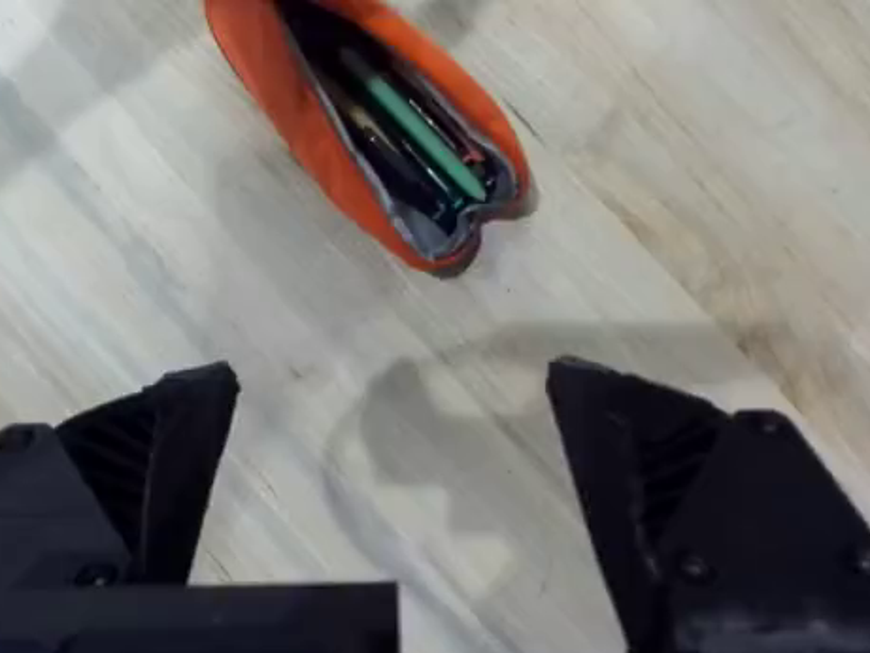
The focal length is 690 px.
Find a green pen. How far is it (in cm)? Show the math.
Pixel: (385, 95)
Edge pixels: (342, 49), (484, 201)
Apparent span = √((484 - 342)² + (201 - 49)²) = 208 px
Actual span ≈ 11.7 cm
Distance = focal length · actual span / apparent span = 690 · 11.7 / 208 = 38.8 cm
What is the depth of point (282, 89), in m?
0.37
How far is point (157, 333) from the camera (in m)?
0.46
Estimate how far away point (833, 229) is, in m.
0.39
